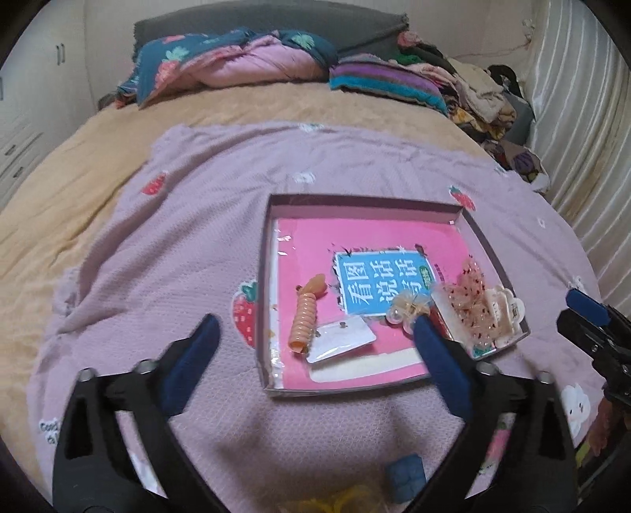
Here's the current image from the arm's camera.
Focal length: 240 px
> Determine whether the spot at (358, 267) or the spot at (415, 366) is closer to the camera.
the spot at (415, 366)
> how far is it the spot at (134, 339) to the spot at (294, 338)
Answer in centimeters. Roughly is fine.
~17 centimeters
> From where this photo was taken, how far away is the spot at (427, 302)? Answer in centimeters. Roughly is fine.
~22 centimeters
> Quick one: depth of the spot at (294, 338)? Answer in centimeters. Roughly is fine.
~19 centimeters
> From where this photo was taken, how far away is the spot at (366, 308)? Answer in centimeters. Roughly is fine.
~25 centimeters
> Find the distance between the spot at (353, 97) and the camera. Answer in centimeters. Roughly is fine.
~84 centimeters
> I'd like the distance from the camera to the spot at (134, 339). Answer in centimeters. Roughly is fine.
~19 centimeters
